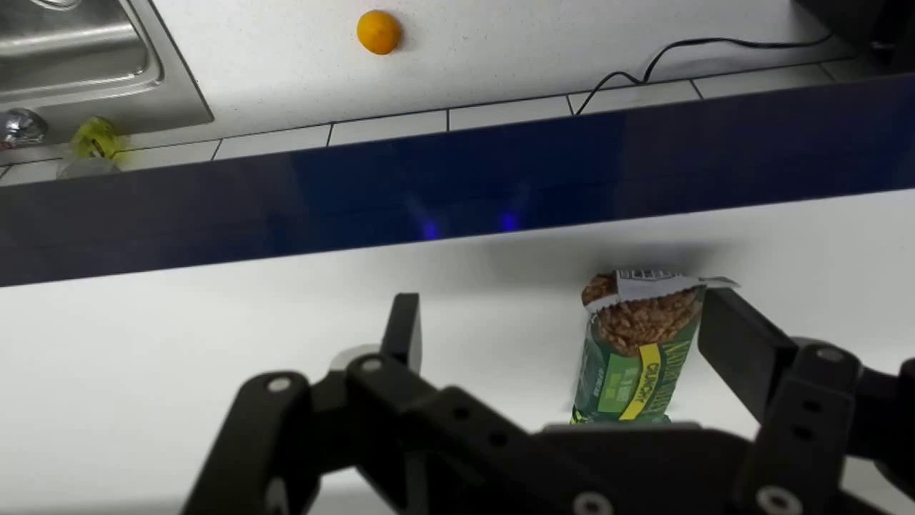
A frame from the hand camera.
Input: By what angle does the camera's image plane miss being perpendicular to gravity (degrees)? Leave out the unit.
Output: 45
